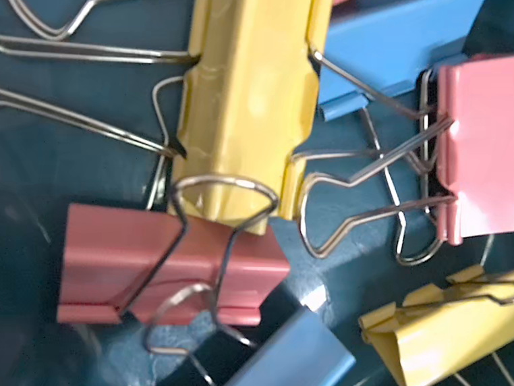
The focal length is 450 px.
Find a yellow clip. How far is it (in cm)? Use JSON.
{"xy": [262, 17], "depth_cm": 8.8}
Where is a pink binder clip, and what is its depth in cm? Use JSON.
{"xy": [477, 129], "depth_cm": 12.8}
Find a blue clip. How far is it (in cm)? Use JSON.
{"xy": [298, 365], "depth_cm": 12.2}
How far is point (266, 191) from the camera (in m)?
0.10
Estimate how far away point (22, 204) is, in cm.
10.2
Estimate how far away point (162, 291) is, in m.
0.10
